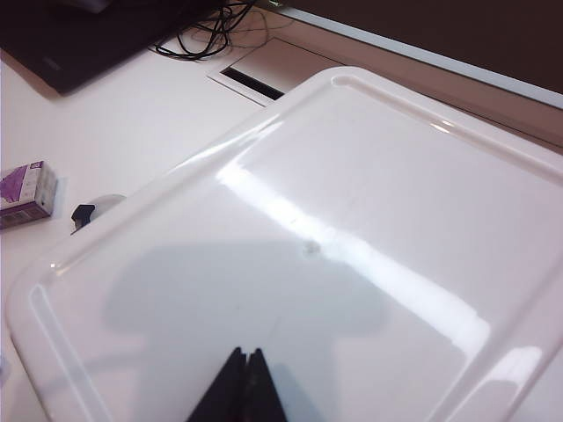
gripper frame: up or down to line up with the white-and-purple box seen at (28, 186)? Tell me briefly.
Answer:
You'd move down.
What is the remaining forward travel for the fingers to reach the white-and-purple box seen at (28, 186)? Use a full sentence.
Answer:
Along the gripper's pointing direction, the white-and-purple box seen at (28, 186) lies ahead of the fingertips by 9.9 in.
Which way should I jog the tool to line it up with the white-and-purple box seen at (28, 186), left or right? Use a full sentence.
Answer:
In the photo, the white-and-purple box seen at (28, 186) is found to the left of the gripper.
